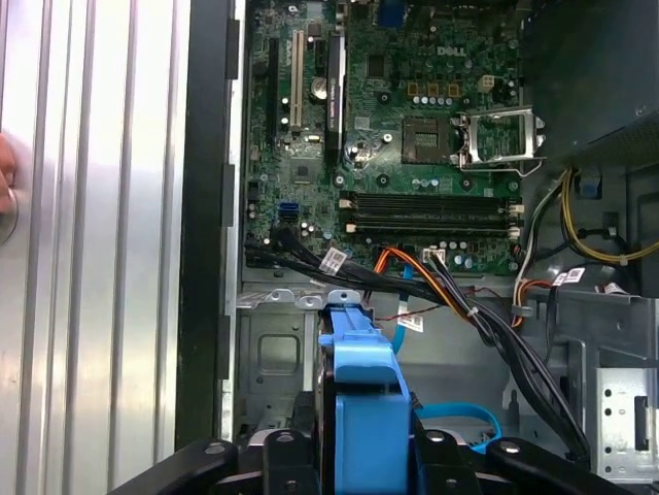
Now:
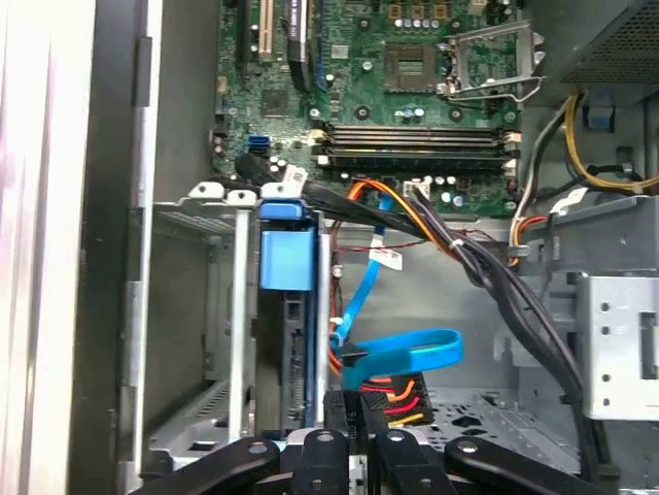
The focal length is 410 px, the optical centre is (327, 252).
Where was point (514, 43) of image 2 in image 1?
[517, 120]
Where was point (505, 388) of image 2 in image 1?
[506, 425]
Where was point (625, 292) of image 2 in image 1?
[624, 381]
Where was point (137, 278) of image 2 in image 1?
[226, 377]
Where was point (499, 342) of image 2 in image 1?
[507, 394]
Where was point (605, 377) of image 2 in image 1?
[608, 450]
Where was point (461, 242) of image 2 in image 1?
[477, 310]
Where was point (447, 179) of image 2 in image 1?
[459, 245]
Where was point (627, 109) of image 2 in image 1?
[612, 179]
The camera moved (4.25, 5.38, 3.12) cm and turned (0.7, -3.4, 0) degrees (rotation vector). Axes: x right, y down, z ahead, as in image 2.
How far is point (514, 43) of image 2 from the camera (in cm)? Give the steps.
In image 1: (517, 120)
Lens distortion: small
Without the rotation = (517, 120) rotated by (-0.7, 3.4, 0) degrees = (547, 122)
Disparity in y = 122 - 43 = 79 px
Pixels from centre = 122 - 252 = -130 px
Depth = (focal length * move down - pixels from centre * move ahead) / disparity = (410 * 5.38 - (-130) * 3.12) / 79 = (2205.8 - (-405.6)) / 79 = 2611.4 / 79 = 33.1 cm
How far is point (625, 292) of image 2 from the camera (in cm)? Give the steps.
In image 1: (624, 381)
Lens distortion: small
Without the rotation = (624, 381) rotated by (-0.7, 3.4, 0) degrees = (664, 393)
Disparity in y = 393 - 292 = 101 px
Pixels from centre = 393 - 252 = 141 px
Depth = (focal length * move down - pixels from centre * move ahead) / disparity = (410 * 5.38 - 141 * 3.12) / 101 = (2205.8 - 439.92) / 101 = 1765.88 / 101 = 17.5 cm
